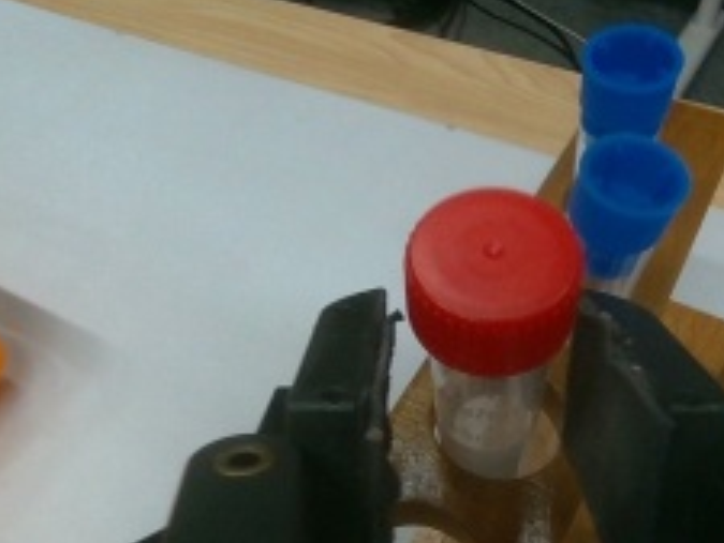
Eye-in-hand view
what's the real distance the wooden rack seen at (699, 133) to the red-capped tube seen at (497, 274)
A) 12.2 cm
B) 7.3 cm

A) 12.2 cm

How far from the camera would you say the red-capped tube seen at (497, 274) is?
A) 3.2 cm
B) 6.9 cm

B) 6.9 cm

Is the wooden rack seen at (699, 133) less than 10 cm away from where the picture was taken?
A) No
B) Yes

A) No

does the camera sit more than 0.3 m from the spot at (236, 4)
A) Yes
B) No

A) Yes

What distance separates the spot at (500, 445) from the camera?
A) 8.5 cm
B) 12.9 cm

A) 8.5 cm

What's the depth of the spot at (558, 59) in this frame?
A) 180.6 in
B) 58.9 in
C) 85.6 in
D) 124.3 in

B) 58.9 in

